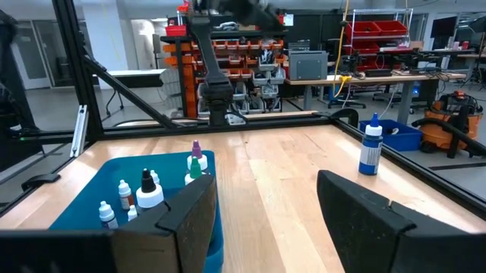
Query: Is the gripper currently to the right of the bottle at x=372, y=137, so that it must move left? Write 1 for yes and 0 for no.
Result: 0
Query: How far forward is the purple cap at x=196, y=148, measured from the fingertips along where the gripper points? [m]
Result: 0.213 m.
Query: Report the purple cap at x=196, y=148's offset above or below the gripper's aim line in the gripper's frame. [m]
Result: Down 0.076 m.
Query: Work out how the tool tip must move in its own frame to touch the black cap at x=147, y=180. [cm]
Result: Left 11.3 cm; down 7.9 cm; forward 13.3 cm.
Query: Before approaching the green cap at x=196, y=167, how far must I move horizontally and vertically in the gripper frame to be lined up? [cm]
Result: Left 6.7 cm; down 8.0 cm.
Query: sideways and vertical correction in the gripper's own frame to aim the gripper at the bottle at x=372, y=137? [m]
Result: Right 0.228 m; down 0.104 m.
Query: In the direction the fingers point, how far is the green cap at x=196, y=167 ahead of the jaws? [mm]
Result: 165 mm.
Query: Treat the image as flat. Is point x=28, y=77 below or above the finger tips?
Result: Above.
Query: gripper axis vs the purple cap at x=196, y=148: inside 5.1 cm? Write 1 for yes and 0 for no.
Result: 0
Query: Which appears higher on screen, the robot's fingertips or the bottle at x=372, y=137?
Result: The bottle at x=372, y=137.
